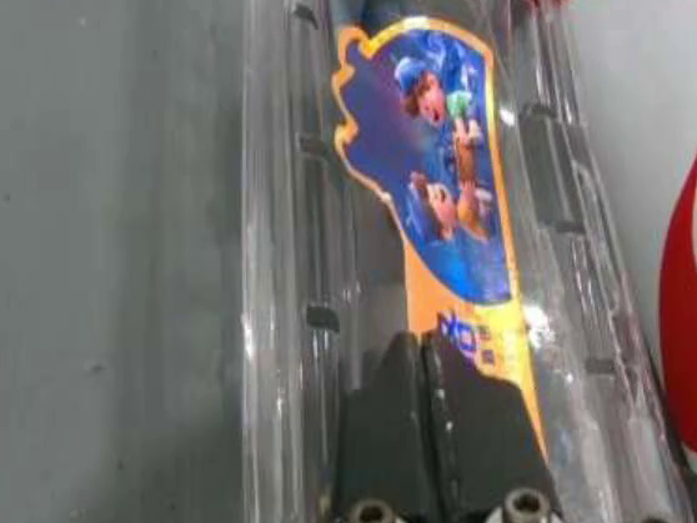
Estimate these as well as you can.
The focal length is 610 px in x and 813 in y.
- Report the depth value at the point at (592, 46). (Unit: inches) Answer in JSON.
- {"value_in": 11.6}
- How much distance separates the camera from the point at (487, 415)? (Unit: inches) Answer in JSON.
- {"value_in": 4.5}
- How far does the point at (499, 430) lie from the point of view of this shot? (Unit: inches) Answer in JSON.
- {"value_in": 4.4}
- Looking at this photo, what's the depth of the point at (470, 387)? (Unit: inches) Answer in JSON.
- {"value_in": 4.7}
